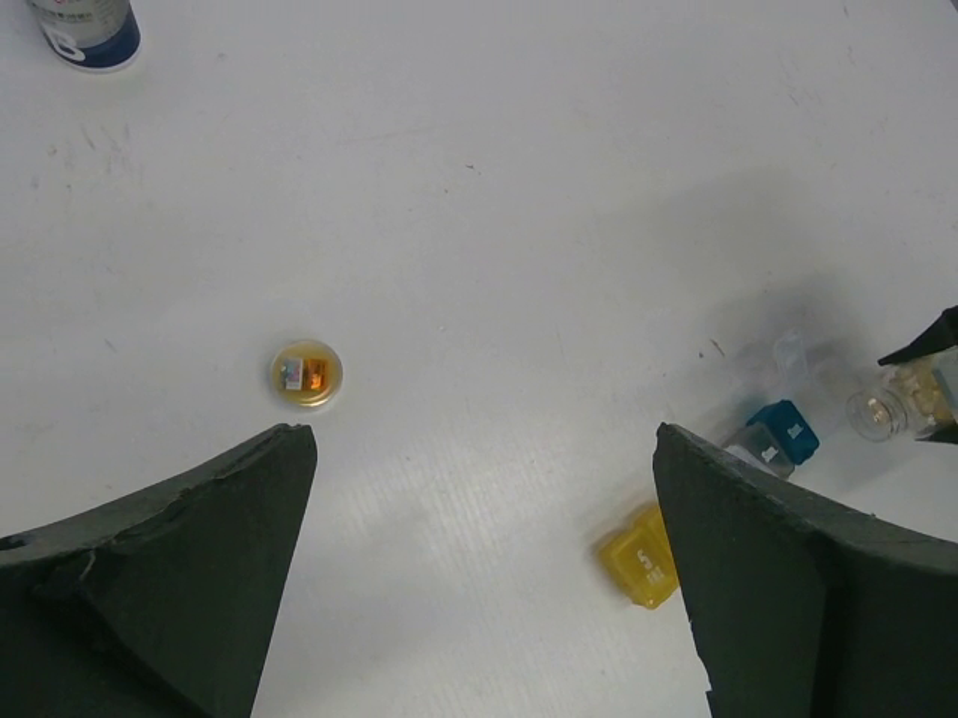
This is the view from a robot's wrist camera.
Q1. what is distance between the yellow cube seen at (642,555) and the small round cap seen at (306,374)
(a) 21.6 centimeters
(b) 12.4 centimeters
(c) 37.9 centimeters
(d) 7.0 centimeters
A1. a

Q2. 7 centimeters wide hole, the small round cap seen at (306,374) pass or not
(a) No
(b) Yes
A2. b

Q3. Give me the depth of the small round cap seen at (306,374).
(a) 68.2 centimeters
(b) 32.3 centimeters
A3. b

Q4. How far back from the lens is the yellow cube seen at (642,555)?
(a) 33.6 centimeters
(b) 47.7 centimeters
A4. a

